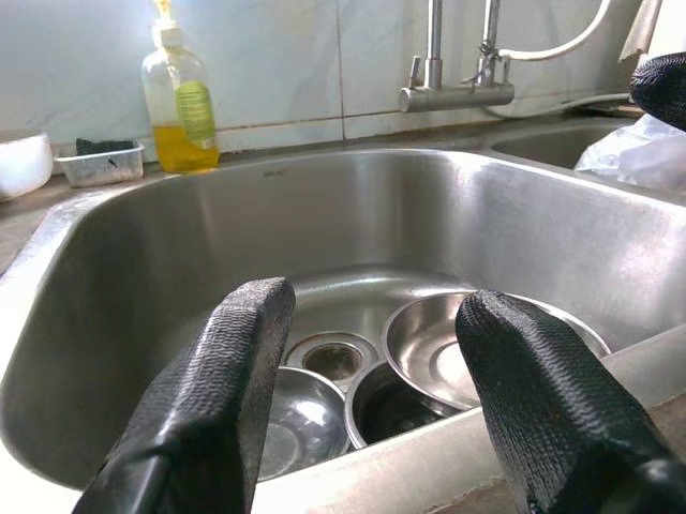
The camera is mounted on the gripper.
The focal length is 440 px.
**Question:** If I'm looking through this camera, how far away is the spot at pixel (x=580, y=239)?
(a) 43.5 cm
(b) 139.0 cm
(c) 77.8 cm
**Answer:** a

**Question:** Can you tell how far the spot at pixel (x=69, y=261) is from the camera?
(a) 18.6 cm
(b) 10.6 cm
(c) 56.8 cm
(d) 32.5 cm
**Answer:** d

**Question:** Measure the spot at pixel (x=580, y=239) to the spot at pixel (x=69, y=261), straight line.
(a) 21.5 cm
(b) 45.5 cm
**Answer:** b

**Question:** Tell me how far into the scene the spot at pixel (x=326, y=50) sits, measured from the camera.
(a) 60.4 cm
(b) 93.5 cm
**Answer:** a

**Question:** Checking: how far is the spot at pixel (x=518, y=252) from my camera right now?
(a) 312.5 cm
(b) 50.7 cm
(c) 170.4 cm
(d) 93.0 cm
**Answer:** b

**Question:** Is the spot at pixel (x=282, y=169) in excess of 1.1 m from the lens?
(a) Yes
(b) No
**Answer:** b

